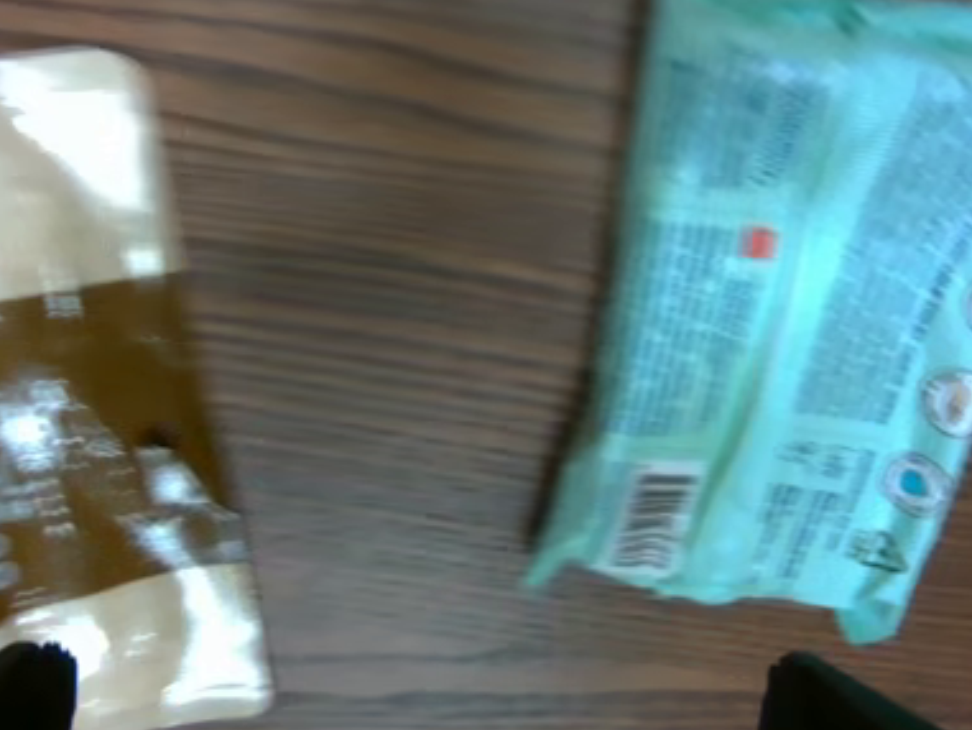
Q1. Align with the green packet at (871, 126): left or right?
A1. right

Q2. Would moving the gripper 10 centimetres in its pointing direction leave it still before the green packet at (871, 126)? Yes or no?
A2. no

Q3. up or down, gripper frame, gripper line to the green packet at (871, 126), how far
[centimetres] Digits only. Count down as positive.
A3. -5.4

